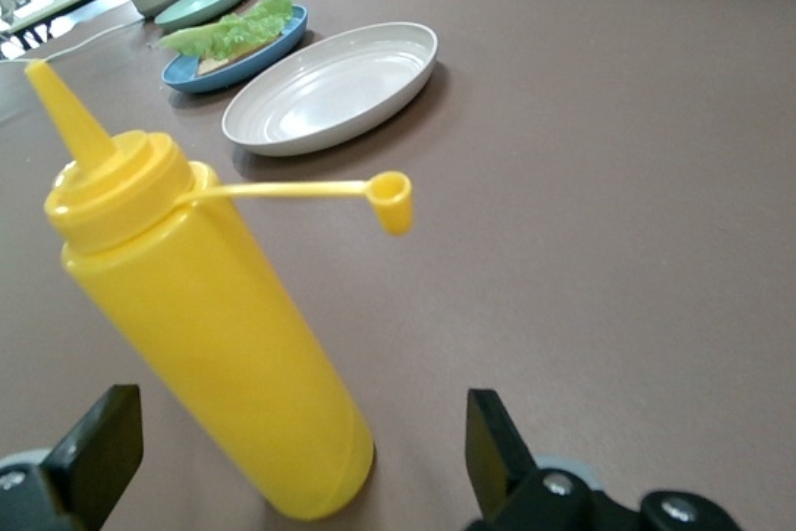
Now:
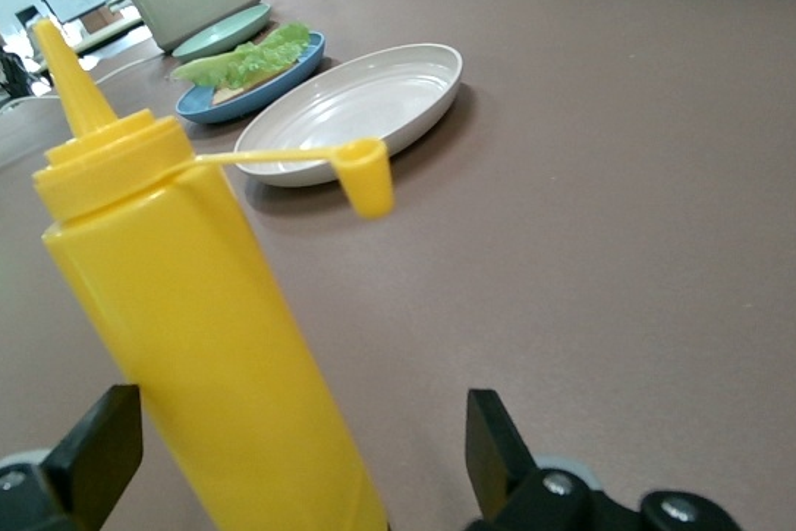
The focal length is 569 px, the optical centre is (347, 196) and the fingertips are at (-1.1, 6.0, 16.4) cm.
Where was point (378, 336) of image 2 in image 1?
[357, 289]
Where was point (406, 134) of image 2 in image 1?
[385, 108]
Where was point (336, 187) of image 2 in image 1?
[319, 157]
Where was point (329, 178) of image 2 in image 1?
[312, 148]
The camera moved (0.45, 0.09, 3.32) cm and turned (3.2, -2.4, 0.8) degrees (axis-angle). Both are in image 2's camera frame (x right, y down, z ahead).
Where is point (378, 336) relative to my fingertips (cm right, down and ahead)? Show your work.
Same point in image 1: (357, 289)
Lens distortion: small
Without the rotation = (357, 289) rotated by (-3.2, 2.4, -0.8) degrees = (383, 322)
Shift in y = 322 − 336 = -14 px
Pixels from centre = 322 − 196 = 126 px
Depth = (focal length × move down − pixels from centre × move ahead) / shift = (569 × 0.09 − 126 × 3.32) / (-14) = (51.21 − 418.32) / (-14) = -367.11 / (-14) = 26.2 cm
Right of the camera = (x − centre x) × depth / focal length = (378 − 347) × 26.2 / 569 = 1.4 cm
Down from the camera = (y − centre y) × depth / focal length = (336 − 196) × 26.2 / 569 = 6.4 cm
Offset = (right, down, depth) − fingertips = (1.4, 6.4, 26.2) − (-1.1, 6.0, 16.4) = (2.5, 0.4, 9.8) cm
Between the fingers? no
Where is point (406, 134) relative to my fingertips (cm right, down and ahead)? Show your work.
Same point in image 1: (385, 108)
Lens distortion: small
Without the rotation = (385, 108) rotated by (-3.2, 2.4, -0.8) degrees = (408, 139)
Shift in y = 139 − 134 = 5 px, too small to triangulate
Depth by eye ≈ 37.9 cm
Right of the camera = (x − centre x) × depth / focal length = (406 − 347) × 37.9 / 569 = 3.9 cm
Down from the camera = (y − centre y) × depth / focal length = (134 − 196) × 37.9 / 569 = -4.1 cm
Offset = (right, down, depth) − fingertips = (3.9, -4.1, 37.9) − (-1.1, 6.0, 16.4) = (5.0, -10.1, 21.5) cm
Between the fingers? no
